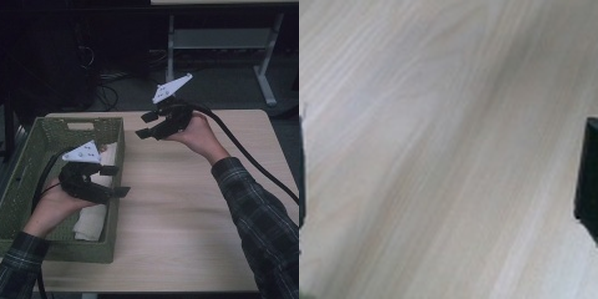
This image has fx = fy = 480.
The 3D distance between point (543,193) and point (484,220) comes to 43 mm.
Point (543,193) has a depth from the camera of 303 mm.
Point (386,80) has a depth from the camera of 331 mm.
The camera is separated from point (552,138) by 327 mm.
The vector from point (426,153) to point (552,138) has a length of 86 mm.
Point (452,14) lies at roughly 376 mm from the camera.
